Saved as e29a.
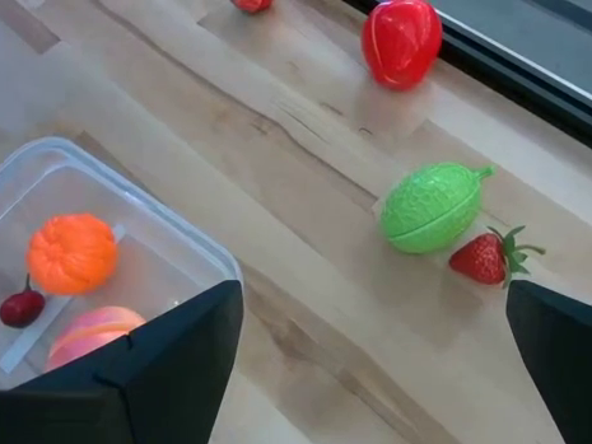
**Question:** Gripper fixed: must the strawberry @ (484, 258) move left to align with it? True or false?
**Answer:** true

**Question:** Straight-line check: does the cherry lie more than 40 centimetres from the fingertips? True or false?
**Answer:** false

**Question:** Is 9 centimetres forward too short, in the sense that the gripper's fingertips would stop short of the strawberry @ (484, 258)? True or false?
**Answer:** true

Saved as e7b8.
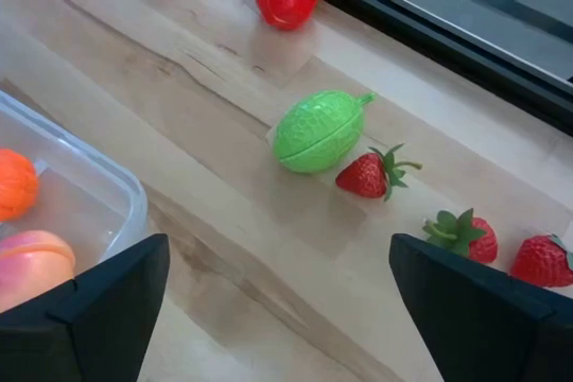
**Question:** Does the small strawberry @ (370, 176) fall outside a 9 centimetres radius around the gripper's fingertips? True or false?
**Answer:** true

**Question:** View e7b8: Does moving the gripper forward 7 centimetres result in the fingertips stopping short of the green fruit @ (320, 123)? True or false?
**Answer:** true

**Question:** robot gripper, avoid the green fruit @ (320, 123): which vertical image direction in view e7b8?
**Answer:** down

